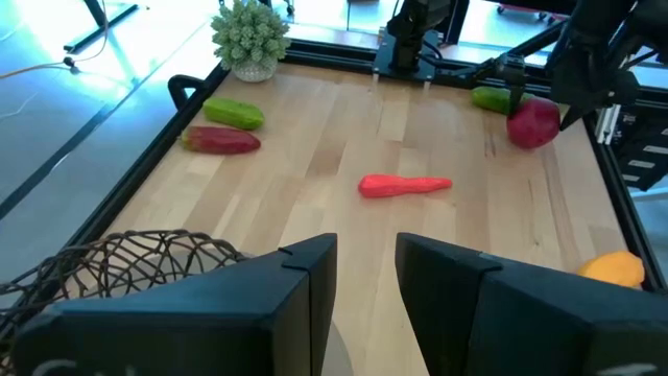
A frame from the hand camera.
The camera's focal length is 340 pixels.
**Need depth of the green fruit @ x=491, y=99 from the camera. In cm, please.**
66 cm

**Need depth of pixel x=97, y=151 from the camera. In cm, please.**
181 cm

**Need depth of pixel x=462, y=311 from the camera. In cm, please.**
7 cm

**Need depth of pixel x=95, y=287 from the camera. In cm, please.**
40 cm

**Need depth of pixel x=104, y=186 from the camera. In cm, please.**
166 cm

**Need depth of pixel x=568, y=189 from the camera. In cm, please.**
55 cm

